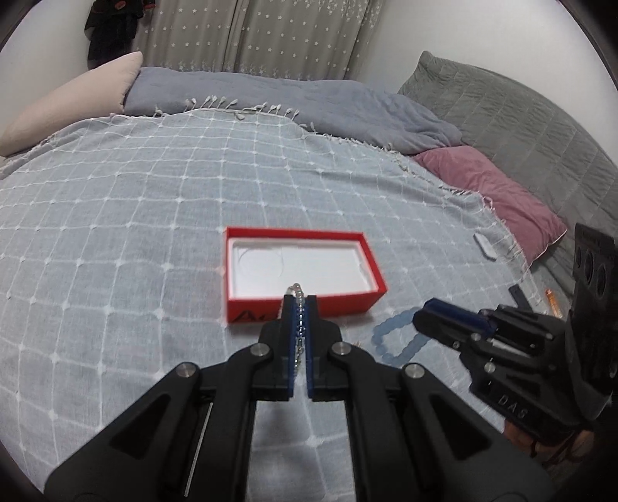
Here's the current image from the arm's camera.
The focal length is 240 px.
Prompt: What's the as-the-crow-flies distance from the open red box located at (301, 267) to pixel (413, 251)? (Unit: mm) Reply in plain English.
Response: The open red box located at (301, 267) and pixel (413, 251) are 258 mm apart.

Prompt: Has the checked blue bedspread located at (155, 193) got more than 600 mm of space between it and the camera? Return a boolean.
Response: False

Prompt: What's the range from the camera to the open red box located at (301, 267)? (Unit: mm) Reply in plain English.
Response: Along the camera's viewing axis, the open red box located at (301, 267) is 276 mm out.

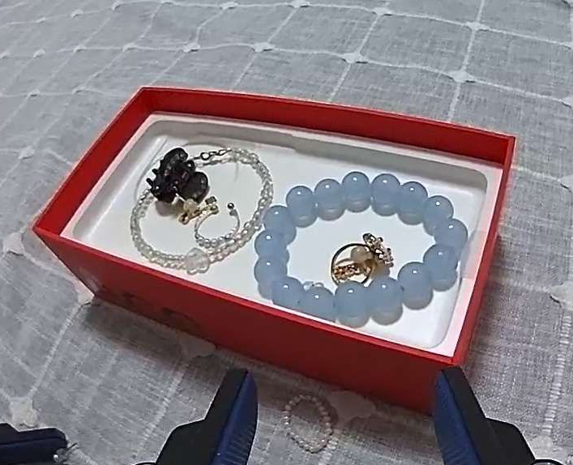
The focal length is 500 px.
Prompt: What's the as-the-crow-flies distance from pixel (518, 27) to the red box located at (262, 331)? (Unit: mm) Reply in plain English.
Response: Pixel (518, 27) and the red box located at (262, 331) are 296 mm apart.

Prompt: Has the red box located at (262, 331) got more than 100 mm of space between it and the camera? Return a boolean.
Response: True

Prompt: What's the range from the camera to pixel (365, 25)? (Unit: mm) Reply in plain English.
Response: Along the camera's viewing axis, pixel (365, 25) is 343 mm out.

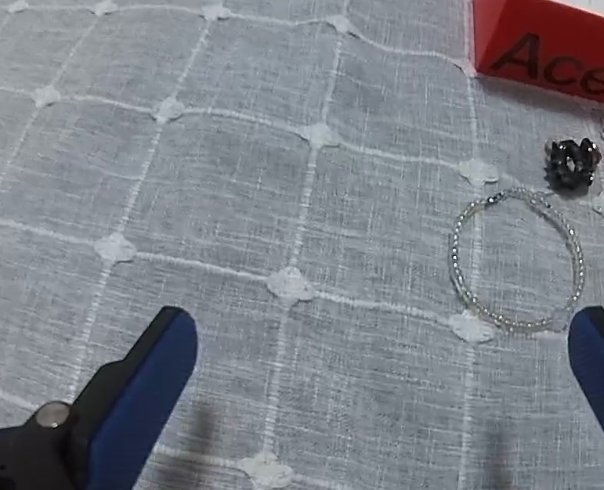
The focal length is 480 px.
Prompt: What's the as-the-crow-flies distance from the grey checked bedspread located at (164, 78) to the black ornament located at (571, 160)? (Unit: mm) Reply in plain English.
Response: The grey checked bedspread located at (164, 78) and the black ornament located at (571, 160) are 199 mm apart.

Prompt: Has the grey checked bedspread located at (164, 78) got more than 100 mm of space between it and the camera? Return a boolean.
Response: True

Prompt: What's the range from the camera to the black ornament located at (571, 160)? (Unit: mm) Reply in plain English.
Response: Along the camera's viewing axis, the black ornament located at (571, 160) is 196 mm out.

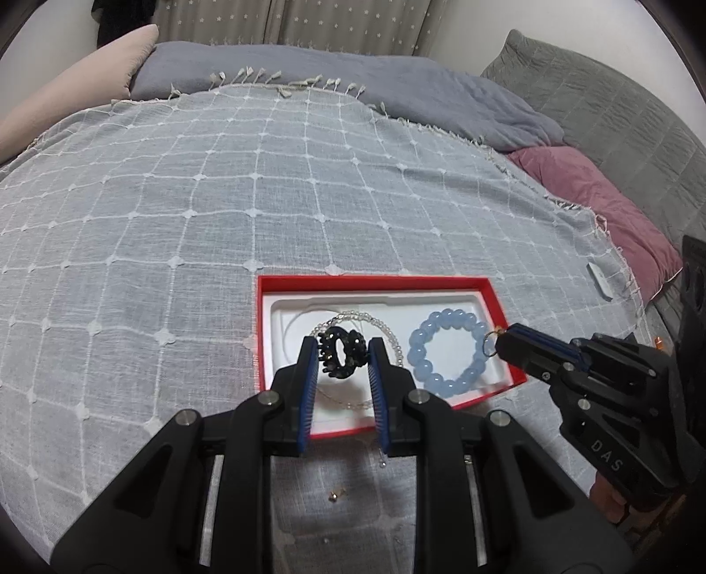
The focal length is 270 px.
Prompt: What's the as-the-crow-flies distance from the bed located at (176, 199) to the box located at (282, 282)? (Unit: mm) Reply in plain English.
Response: The bed located at (176, 199) and the box located at (282, 282) are 197 mm apart.

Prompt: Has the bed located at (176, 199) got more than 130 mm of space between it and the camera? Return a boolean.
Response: True

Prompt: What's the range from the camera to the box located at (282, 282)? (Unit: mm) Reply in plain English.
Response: Along the camera's viewing axis, the box located at (282, 282) is 160 mm out.

